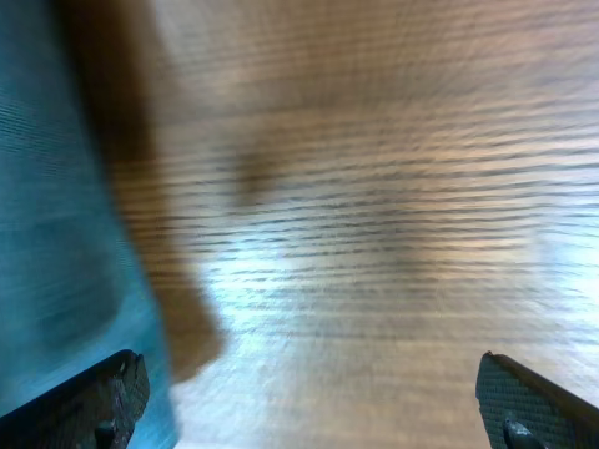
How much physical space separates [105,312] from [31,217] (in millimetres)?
36

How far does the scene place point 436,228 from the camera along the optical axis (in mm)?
104

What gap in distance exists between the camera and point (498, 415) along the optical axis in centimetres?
8.5

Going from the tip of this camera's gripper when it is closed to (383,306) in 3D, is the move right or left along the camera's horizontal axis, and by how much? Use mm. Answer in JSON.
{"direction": "right", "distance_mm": 22}

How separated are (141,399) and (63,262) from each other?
5.0 centimetres

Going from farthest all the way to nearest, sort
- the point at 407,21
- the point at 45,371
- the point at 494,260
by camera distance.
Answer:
1. the point at 45,371
2. the point at 494,260
3. the point at 407,21

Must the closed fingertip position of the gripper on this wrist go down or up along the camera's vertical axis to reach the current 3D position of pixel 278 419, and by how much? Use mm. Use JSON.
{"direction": "down", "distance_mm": 40}

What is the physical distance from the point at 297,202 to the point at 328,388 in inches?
2.81

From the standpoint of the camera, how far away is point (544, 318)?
111mm

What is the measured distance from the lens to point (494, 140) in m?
0.091

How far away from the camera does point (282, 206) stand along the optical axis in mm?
110

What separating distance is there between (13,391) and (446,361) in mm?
133

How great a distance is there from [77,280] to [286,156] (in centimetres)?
7.5

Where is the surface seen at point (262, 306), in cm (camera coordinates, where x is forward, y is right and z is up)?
(12.8, -1.1, -2.6)

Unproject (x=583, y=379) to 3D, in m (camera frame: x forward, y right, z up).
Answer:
(0.118, 0.085, -0.047)

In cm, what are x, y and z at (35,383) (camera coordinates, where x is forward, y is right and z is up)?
(12.6, -8.1, -4.9)

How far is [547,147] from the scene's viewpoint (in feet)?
0.293

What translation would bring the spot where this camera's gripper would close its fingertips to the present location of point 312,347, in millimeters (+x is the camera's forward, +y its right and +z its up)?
(38, 2, -6)

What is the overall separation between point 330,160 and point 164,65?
0.046 metres

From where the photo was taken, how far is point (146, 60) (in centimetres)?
9.8

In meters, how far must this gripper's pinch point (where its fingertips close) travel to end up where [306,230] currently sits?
0.037

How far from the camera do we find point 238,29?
0.090 metres

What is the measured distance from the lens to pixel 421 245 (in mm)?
107

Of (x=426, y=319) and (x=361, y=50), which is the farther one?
(x=426, y=319)

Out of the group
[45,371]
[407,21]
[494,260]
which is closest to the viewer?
[407,21]

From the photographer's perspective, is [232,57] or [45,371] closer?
[232,57]
